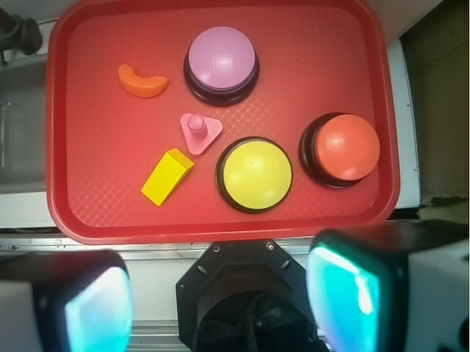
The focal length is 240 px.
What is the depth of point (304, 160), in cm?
27.2
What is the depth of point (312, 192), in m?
0.281
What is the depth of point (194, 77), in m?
0.257
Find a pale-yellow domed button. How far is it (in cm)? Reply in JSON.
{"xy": [253, 174], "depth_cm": 24.4}
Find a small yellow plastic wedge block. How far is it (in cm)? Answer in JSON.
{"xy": [167, 177], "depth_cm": 26.2}
